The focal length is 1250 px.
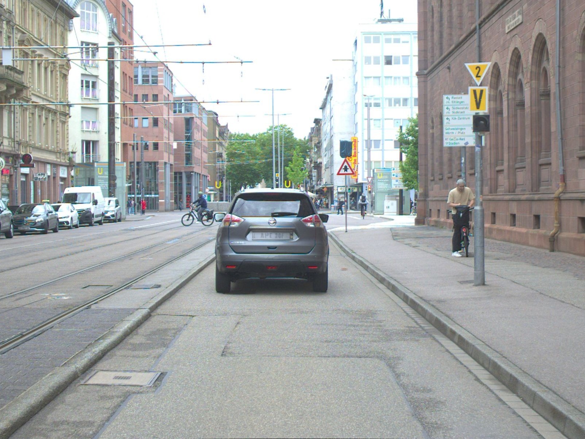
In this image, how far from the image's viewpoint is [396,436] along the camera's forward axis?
8.16 meters

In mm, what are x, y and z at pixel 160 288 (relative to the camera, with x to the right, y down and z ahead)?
(-2156, 1111, 20432)

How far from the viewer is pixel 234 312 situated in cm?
1673

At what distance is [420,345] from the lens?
13.2 meters

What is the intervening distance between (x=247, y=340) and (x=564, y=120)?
19.7 metres

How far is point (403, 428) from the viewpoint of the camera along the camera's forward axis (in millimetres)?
8379

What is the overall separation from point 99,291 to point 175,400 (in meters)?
10.2

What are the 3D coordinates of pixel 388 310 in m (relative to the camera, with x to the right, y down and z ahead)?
(1.34, 1.25, 17.37)

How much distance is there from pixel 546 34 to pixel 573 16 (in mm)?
3492

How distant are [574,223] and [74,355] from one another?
20455 millimetres

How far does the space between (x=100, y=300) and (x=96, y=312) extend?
2.06 metres

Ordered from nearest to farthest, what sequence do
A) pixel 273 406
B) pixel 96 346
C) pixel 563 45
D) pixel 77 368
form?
1. pixel 273 406
2. pixel 77 368
3. pixel 96 346
4. pixel 563 45

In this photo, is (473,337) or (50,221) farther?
(50,221)

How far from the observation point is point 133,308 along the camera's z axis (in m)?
16.4

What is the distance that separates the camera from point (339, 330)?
14612 mm

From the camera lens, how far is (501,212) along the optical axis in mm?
40759

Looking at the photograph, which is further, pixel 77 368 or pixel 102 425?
pixel 77 368

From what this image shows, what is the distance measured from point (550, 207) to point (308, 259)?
1510cm

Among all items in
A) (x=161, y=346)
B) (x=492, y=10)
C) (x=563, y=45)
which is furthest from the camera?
(x=492, y=10)

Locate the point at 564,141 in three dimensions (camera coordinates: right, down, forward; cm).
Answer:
(682, -195, 3140)

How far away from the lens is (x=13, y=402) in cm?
881

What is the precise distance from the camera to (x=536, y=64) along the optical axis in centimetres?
3503

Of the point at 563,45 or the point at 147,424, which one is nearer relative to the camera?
the point at 147,424
